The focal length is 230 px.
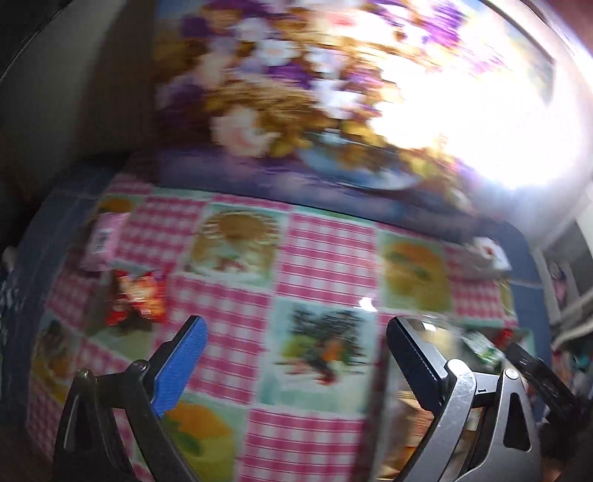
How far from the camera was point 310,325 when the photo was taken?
23.0cm

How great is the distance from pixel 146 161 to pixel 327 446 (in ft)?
1.745

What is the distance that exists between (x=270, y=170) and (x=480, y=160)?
0.311 m

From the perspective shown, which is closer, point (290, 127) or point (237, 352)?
point (237, 352)

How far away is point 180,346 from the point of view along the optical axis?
78 millimetres

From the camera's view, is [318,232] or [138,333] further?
[318,232]

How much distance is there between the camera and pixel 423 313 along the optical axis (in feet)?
0.814

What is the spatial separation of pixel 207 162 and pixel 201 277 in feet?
0.579

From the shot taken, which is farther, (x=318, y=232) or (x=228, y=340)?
(x=318, y=232)

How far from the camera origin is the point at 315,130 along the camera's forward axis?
256mm

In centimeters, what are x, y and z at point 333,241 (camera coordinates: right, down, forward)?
(4.9, -1.8, 29.2)

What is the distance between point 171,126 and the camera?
0.873 ft

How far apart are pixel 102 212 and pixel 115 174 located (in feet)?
0.349

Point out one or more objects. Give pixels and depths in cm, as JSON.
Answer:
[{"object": "pink packet", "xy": [104, 237], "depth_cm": 22.7}, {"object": "red snack packet", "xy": [139, 297], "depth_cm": 19.5}, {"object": "pink checked tablecloth", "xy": [326, 241], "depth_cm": 29.0}]

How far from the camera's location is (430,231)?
0.318m

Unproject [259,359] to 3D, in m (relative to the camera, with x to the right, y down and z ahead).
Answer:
(-0.035, 0.103, 0.206)

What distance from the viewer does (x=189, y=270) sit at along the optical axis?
0.247m

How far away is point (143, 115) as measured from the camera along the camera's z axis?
0.344 metres
